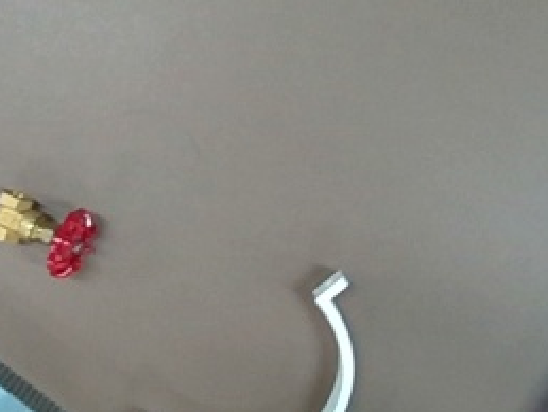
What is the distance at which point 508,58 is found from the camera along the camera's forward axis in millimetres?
610

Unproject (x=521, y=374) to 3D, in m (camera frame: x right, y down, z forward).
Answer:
(0.180, 0.125, 0.637)

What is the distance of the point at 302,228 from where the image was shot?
24.10 inches

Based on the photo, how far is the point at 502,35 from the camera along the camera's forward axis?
1.993 feet

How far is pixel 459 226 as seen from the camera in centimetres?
62.1

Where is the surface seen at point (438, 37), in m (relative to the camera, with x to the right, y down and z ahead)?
(0.114, -0.119, 0.604)

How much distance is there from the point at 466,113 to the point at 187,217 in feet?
0.70

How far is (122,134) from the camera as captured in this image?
59.4 centimetres

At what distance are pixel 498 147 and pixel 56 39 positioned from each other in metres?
0.33

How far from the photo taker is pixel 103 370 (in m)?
0.61

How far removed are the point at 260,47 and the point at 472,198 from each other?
7.39 inches

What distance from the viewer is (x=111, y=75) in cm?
58.9

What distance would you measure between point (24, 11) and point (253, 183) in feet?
0.68

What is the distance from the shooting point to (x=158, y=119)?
1.952 feet

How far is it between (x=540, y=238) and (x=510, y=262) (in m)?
0.03

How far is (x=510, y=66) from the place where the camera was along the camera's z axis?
2.003ft

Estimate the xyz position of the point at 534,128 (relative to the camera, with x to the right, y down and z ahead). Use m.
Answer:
(0.182, -0.055, 0.617)

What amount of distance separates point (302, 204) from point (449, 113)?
12.2 cm
